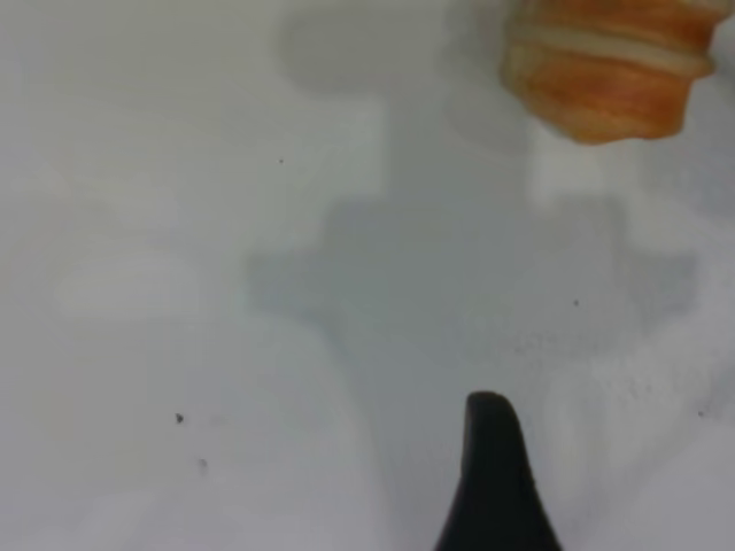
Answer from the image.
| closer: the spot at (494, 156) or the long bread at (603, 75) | the long bread at (603, 75) |
